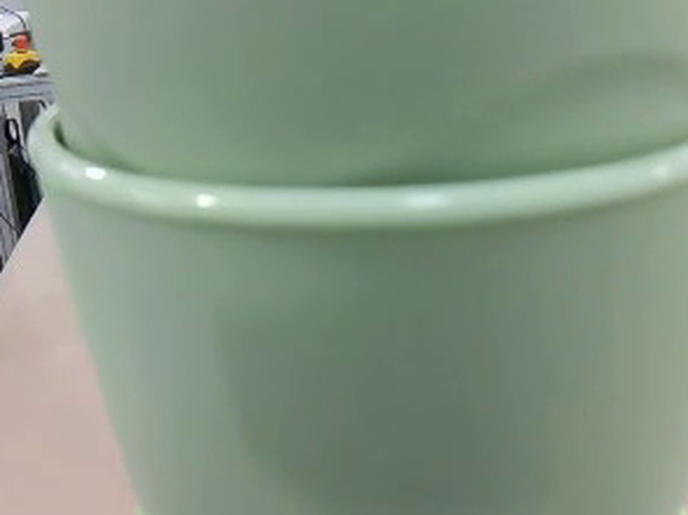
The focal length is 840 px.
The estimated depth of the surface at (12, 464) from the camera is 45.8 cm.
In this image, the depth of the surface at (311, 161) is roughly 6.3 cm.
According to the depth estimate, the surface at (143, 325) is 7.4 cm from the camera.
